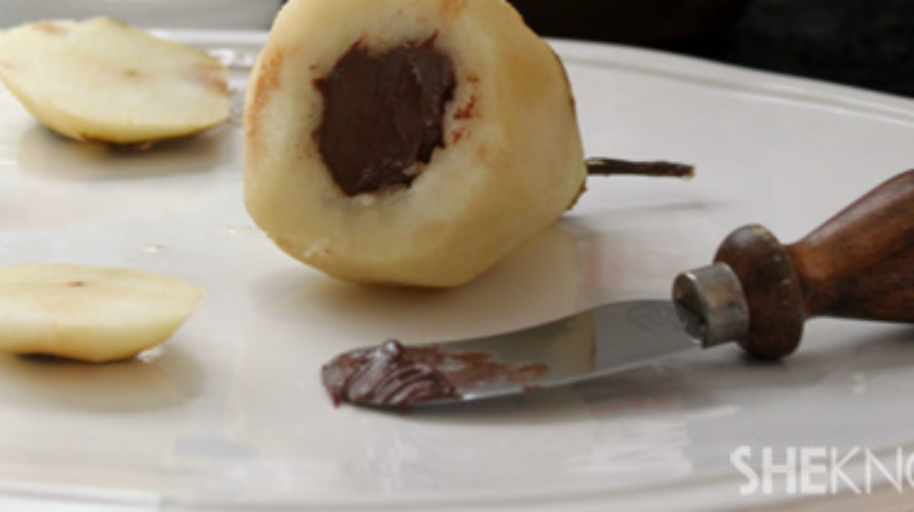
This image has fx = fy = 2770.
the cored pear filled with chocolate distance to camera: 55.1 centimetres.
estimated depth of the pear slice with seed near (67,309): 51.4 centimetres.
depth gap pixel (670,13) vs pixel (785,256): 26.4 centimetres.
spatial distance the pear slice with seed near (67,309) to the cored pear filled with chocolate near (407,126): 8.1 centimetres.
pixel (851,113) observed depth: 65.6 centimetres.
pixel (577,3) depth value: 78.3 centimetres.
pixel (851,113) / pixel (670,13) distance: 13.3 centimetres.
